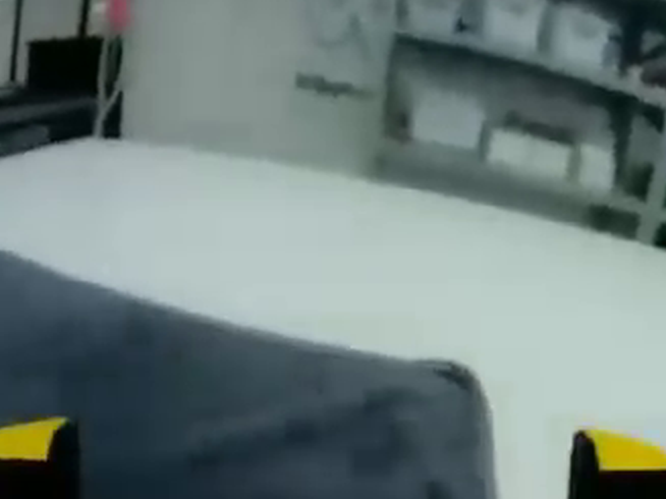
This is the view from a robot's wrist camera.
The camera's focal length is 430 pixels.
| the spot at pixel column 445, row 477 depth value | 0.23 meters |
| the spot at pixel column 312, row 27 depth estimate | 2.36 meters |
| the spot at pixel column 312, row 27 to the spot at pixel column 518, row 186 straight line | 1.56 meters |
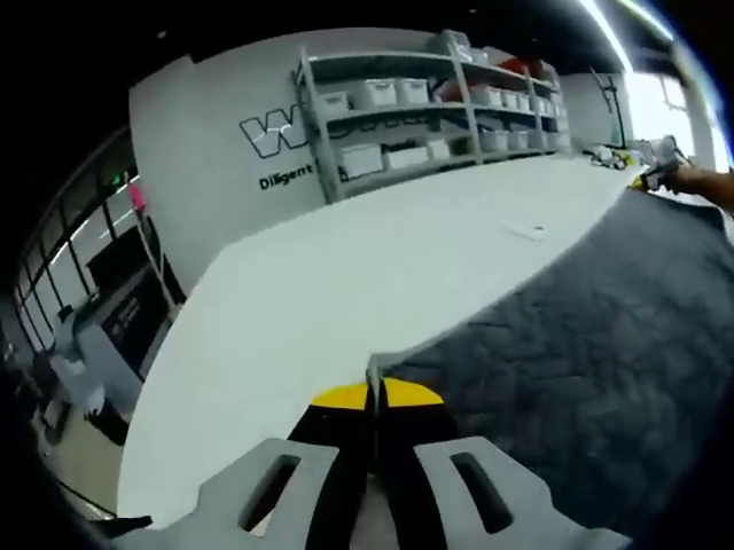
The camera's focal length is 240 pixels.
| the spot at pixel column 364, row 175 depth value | 2.05 meters |
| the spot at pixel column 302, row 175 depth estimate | 2.15 meters |
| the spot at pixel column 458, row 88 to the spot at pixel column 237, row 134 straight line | 2.70 meters |
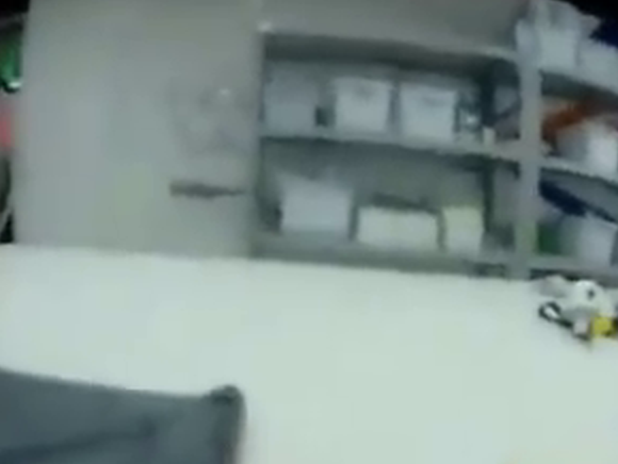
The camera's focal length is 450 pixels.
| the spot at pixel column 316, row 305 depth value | 0.79 meters |
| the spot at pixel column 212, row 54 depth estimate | 2.80 meters |
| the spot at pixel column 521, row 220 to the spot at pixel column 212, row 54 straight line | 2.15 meters |
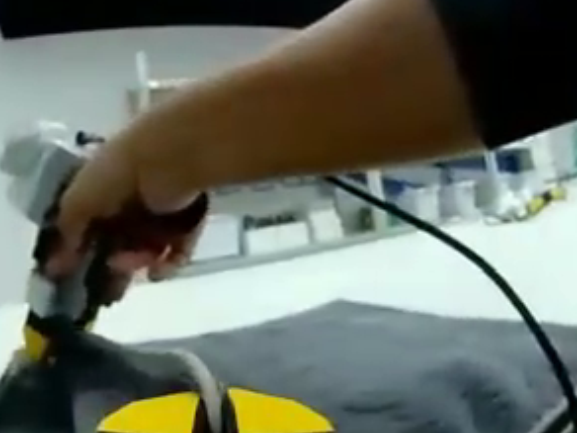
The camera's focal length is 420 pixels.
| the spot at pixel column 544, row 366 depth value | 0.20 meters |
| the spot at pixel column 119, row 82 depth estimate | 2.82 meters |
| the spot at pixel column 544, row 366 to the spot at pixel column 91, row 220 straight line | 0.30 meters |
